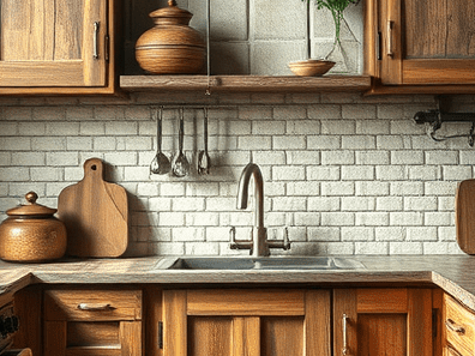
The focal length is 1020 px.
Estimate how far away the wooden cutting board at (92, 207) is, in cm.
391.8
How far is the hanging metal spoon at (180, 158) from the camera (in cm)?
395.9
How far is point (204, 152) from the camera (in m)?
3.943
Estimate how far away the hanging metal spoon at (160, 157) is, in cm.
392.4
